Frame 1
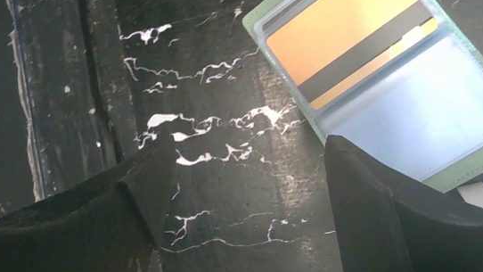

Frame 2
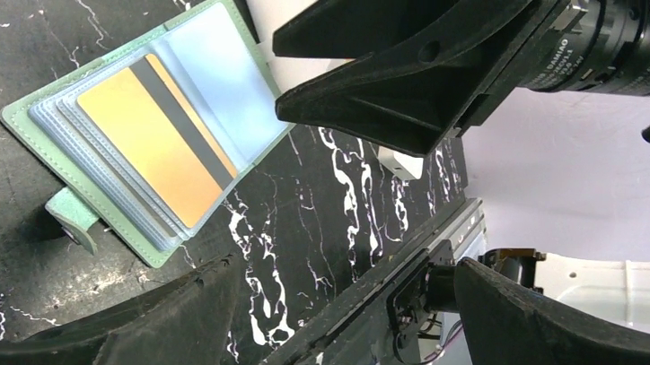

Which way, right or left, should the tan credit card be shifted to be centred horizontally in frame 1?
left
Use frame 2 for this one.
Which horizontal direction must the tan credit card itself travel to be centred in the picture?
right
